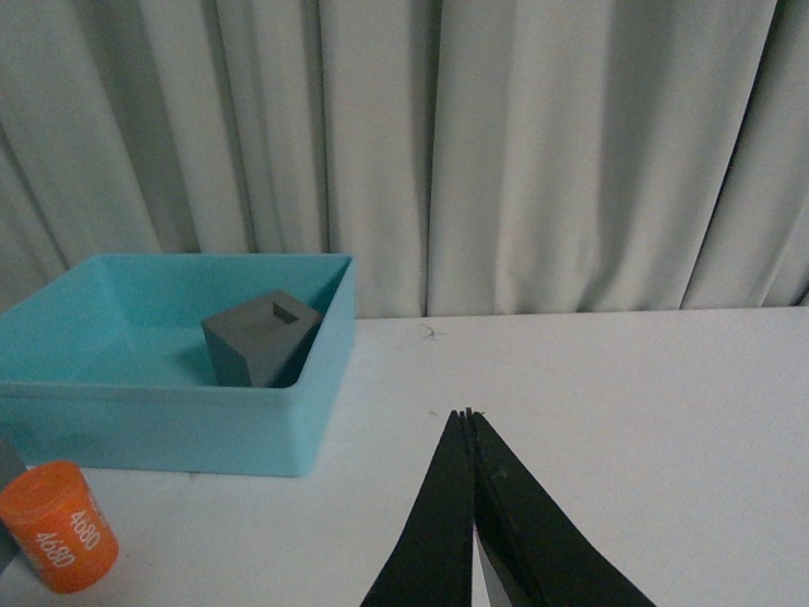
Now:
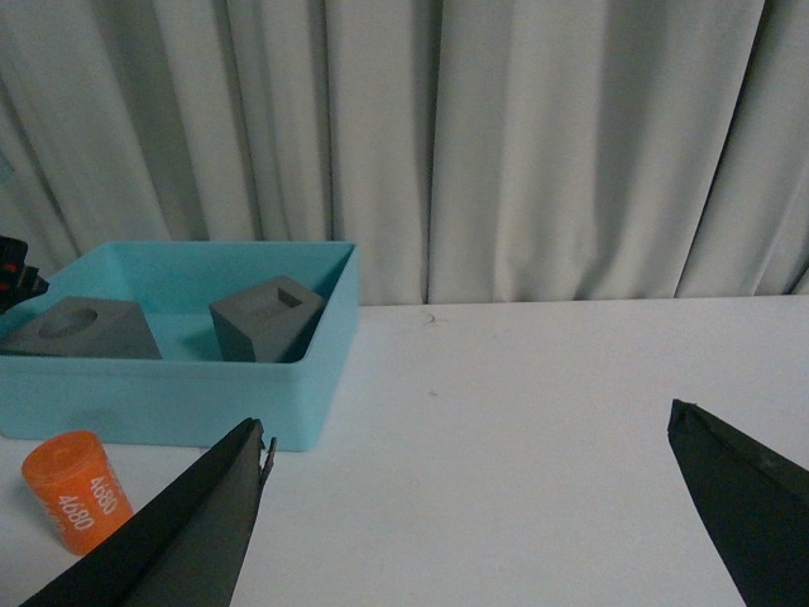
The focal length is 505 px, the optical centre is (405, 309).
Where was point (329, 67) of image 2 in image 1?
[324, 74]
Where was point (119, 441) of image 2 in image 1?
[107, 466]
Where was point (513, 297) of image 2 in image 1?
[515, 310]
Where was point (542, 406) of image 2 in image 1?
[547, 425]
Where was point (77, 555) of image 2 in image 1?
[58, 593]
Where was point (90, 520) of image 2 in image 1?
[70, 557]
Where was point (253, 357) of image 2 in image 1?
[247, 376]
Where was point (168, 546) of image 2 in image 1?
on the gripper
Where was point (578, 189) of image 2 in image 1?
[582, 198]
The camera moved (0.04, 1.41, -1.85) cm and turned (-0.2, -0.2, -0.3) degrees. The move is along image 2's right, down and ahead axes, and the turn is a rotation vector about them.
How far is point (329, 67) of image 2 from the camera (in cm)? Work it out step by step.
Match in image 1: (324, 74)
Lens distortion: small
With the camera's turn undone = (324, 74) rotated by (0.2, 0.2, 0.3) degrees = (327, 72)
Disparity in y = 72 - 67 = 5 px, too small to triangulate
Estimated depth ≈ 50.0 cm
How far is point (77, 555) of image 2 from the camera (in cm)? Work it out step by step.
Match in image 1: (58, 593)
Lens distortion: small
With the camera's turn undone = (58, 593) rotated by (0.2, 0.2, 0.3) degrees = (60, 588)
Disparity in y = 588 - 555 = 33 px
Pixels from centre = 588 - 309 = 279 px
Depth = (focal length · move down - pixels from centre · move ahead) / disparity = (505 · 1.41 - 279 · (-1.85)) / 33 = (712.05 - (-516.15)) / 33 = 1228.2 / 33 = 37.2 cm
